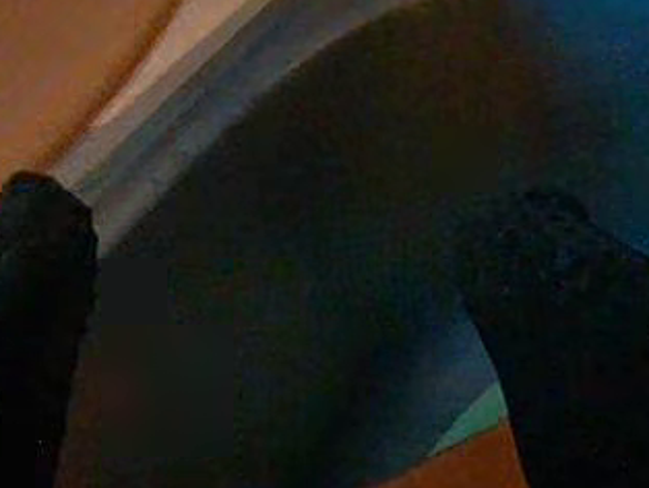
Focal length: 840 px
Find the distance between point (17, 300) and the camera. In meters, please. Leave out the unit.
0.08
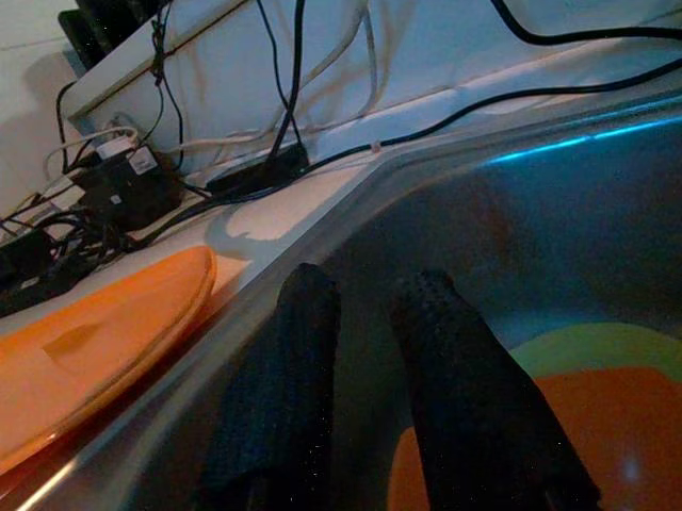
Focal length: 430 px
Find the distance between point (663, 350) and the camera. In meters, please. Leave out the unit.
0.29
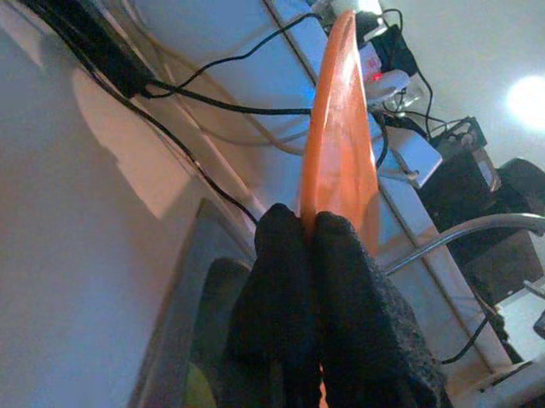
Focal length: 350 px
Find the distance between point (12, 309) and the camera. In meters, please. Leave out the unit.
0.14
